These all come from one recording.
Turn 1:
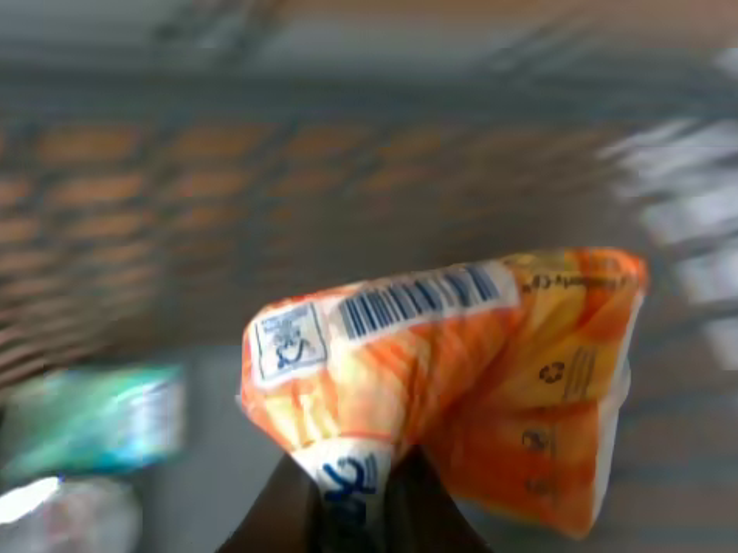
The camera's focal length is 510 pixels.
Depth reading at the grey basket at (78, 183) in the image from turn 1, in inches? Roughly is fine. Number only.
6

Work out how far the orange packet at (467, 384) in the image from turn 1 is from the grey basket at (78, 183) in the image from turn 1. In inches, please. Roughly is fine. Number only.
6

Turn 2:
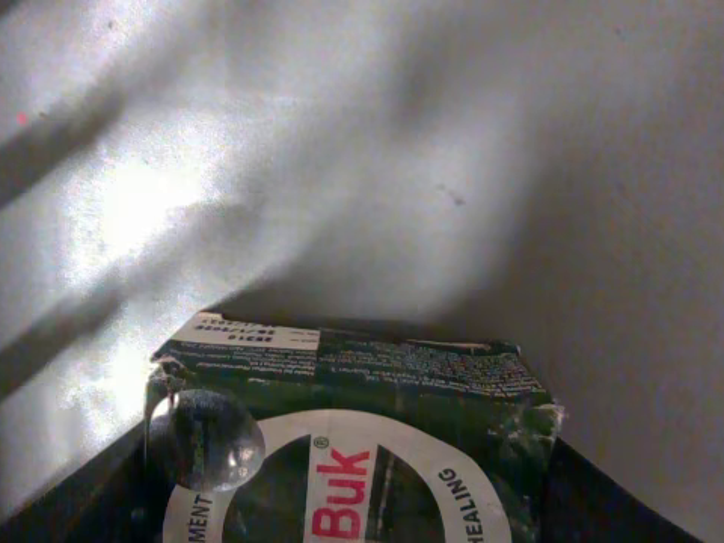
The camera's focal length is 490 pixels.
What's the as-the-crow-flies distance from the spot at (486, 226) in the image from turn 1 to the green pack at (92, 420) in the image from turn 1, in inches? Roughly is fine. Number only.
10

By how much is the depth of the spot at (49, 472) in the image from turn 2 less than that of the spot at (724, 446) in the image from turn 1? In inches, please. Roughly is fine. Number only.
6

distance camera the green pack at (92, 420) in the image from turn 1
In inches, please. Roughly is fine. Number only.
12

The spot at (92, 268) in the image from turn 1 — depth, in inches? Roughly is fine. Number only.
8

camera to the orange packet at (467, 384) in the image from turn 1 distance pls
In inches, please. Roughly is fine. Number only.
3

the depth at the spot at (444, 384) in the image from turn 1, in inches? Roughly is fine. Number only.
3

